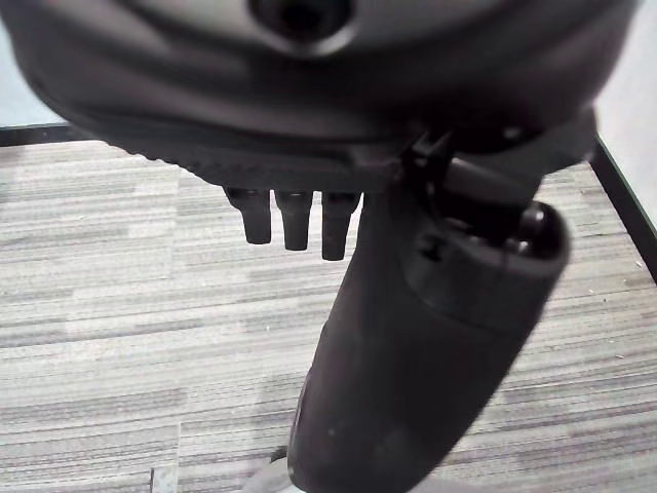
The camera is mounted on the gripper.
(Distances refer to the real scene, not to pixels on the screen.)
Q1. Any idea how far the spot at pixel x=468, y=250 is from the spot at pixel x=101, y=286? Use a full sentence.
A1. A string stretched from the spot at pixel x=468, y=250 to the spot at pixel x=101, y=286 would measure 29.4 inches.

Q2. Any idea how far the spot at pixel x=122, y=372 is from the spot at pixel x=230, y=260? Use a full sentence.
A2. A string stretched from the spot at pixel x=122, y=372 to the spot at pixel x=230, y=260 would measure 10.9 inches.

Q3. Any idea how far the spot at pixel x=307, y=161 is from the spot at pixel x=44, y=224? Use a full sentence.
A3. A string stretched from the spot at pixel x=307, y=161 to the spot at pixel x=44, y=224 would measure 34.3 inches.

Q4. What's the depth of the spot at pixel x=101, y=286 in this frame? Use a full sentence.
A4. The camera sees the spot at pixel x=101, y=286 at a depth of 24.6 inches.

